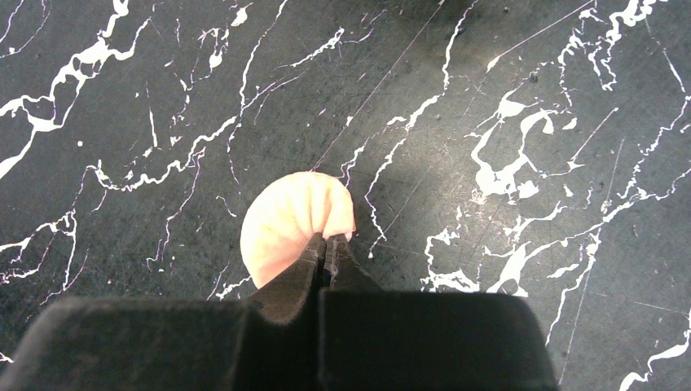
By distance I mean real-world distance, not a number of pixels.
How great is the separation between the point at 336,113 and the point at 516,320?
0.133 metres

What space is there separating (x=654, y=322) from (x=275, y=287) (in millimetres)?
150

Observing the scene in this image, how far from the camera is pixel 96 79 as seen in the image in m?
0.172

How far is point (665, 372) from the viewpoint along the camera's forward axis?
0.138 m

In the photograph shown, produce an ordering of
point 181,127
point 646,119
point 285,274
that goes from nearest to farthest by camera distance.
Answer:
point 285,274 → point 646,119 → point 181,127

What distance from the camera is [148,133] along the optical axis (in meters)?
0.168

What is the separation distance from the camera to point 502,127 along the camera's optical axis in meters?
0.144

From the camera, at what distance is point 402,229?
0.498 feet

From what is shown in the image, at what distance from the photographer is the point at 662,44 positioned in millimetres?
134

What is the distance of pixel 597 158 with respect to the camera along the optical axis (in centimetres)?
13.9

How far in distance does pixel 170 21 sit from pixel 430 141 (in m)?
0.133

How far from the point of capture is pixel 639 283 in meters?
0.138

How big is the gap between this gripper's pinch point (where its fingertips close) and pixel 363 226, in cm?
1.7

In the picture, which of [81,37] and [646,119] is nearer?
[646,119]

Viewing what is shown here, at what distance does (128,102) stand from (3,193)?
0.086m

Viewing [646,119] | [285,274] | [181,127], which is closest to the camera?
[285,274]

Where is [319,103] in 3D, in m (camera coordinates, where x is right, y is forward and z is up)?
(-0.012, 0.156, 0.042)

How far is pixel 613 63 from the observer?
0.137 meters

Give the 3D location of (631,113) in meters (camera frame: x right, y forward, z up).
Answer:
(0.112, 0.137, 0.033)

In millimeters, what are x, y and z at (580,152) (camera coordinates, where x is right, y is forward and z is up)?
(94, 140, 19)

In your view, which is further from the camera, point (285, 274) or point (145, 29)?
point (145, 29)

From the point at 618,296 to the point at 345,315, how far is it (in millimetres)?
155

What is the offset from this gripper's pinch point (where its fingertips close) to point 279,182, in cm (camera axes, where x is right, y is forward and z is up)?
(-2.1, 0.4, 2.5)

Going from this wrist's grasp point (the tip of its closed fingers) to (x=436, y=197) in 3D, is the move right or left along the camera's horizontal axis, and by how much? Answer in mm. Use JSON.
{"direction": "right", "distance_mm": 46}

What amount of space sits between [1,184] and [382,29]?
208 millimetres

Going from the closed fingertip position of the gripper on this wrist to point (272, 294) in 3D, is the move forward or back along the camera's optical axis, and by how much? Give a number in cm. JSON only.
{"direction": "back", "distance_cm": 6.7}
